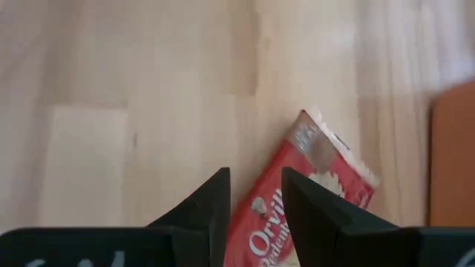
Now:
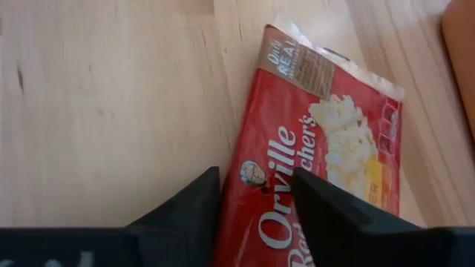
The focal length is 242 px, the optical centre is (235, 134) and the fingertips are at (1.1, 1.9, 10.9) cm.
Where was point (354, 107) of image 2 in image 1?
[338, 184]
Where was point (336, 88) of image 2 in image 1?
[331, 167]
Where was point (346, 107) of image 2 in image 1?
[333, 182]
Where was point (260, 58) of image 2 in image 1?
[288, 133]
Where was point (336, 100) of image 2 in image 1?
[328, 175]
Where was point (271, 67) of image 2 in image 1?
[294, 142]
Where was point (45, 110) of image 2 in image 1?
[147, 161]
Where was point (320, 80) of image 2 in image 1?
[322, 158]
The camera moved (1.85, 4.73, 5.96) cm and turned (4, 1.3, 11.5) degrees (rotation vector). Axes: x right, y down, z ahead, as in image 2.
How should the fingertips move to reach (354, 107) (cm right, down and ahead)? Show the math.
Same point in image 1: (338, 184)
Lens distortion: small
With the camera's turn undone = (338, 184) rotated by (-4, -1.3, -11.5) degrees = (343, 180)
Shift in y = 180 - 107 = 73 px
Pixels from centre = 180 - 134 = 46 px
Depth = (focal length · move down - pixels from centre · move ahead) / shift = (242 · 4.73 - 46 · 5.96) / 73 = (1144.66 - 274.16) / 73 = 870.5 / 73 = 11.9 cm
Right of the camera = (x - centre x) · depth / focal length = (354 - 235) · 11.9 / 242 = 5.9 cm
Down from the camera = (y - centre y) · depth / focal length = (107 - 134) · 11.9 / 242 = -1.3 cm
From the fingertips = (right, down, depth) - fingertips = (5.9, -1.3, 11.9) - (1.1, 1.9, 10.9) = (4.8, -3.2, 1.0) cm
If I closed now, would that point be between the fingertips? no
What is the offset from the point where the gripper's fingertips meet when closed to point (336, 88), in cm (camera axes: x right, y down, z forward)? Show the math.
Same point in image 1: (331, 167)
Lens distortion: small
With the camera's turn undone = (331, 167) rotated by (-4, -1.3, -11.5) degrees = (332, 165)
Shift in y = 165 - 88 = 77 px
Pixels from centre = 165 - 134 = 31 px
Depth = (focal length · move down - pixels from centre · move ahead) / shift = (242 · 4.73 - 31 · 5.96) / 77 = (1144.66 - 184.76) / 77 = 959.9 / 77 = 12.5 cm
Right of the camera = (x - centre x) · depth / focal length = (336 - 235) · 12.5 / 242 = 5.2 cm
Down from the camera = (y - centre y) · depth / focal length = (88 - 134) · 12.5 / 242 = -2.4 cm
From the fingertips = (right, down, depth) - fingertips = (5.2, -2.4, 12.5) - (1.1, 1.9, 10.9) = (4.1, -4.3, 1.6) cm
If I closed now, would that point be between the fingertips? no
